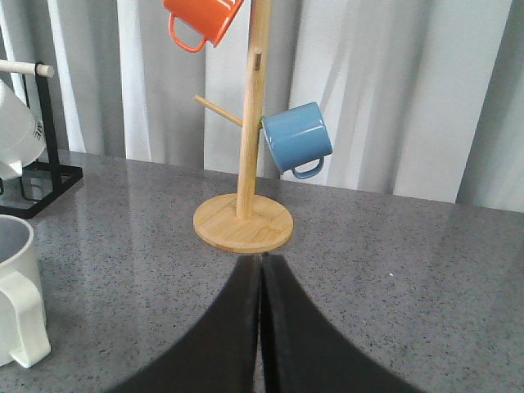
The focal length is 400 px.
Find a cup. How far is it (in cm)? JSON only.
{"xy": [24, 343], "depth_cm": 29.6}
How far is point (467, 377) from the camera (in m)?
0.35
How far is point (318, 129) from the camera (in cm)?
46.1
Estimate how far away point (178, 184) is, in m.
0.62
